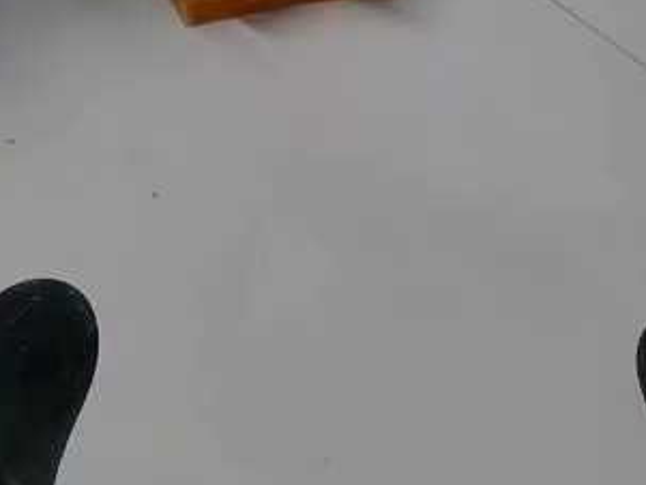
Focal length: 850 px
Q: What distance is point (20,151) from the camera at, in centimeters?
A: 29.1
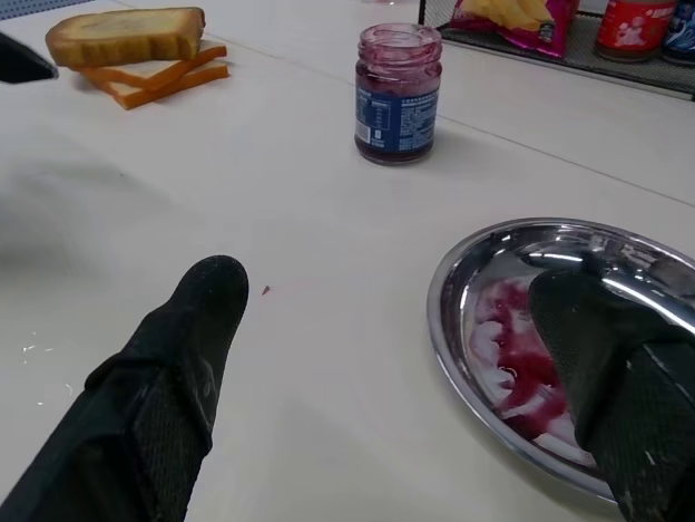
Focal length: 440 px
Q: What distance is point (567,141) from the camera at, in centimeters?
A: 33.8
